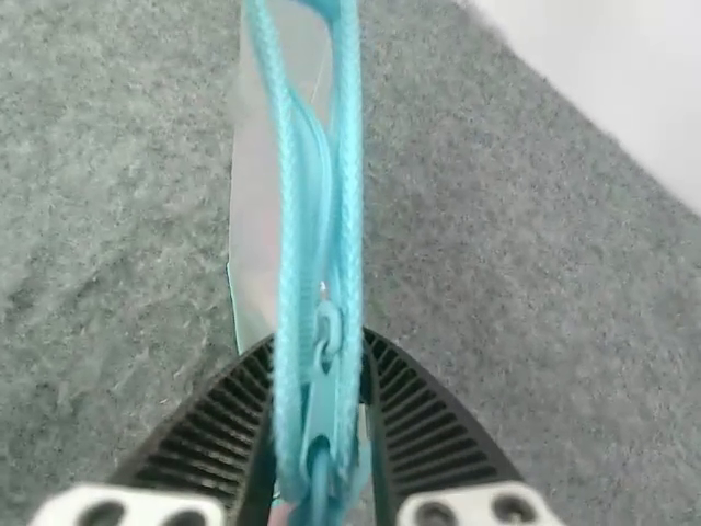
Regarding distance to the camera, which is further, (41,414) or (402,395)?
(41,414)

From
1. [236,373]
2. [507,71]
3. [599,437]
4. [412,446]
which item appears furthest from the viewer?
[507,71]

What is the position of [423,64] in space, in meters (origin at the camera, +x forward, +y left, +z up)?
(0.367, -0.045, 0.147)

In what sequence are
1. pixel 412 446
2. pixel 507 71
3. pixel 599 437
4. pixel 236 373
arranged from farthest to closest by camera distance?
pixel 507 71 → pixel 599 437 → pixel 236 373 → pixel 412 446

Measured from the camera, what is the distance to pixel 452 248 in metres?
0.328

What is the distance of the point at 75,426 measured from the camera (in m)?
0.248

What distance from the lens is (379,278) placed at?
309mm

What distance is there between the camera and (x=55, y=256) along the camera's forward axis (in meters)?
0.267

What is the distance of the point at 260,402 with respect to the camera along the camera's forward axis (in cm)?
10.5

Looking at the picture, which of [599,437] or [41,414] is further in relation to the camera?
[599,437]

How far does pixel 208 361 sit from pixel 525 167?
255 millimetres

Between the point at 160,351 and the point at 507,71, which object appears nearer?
the point at 160,351

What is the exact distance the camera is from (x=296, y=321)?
110 millimetres

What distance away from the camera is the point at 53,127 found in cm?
28.6

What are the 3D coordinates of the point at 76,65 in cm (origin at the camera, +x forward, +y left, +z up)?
(30.0, 17.3, 12.0)

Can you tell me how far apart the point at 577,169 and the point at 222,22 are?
0.903 feet

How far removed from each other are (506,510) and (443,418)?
23 mm

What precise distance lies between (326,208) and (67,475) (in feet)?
0.715

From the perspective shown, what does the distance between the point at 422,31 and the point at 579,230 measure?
18.9cm

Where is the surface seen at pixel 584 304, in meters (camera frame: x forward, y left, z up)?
(0.341, -0.153, -0.028)

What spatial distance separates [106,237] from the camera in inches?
10.86

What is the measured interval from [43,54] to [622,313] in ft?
1.347

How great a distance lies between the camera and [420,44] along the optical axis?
14.60 inches
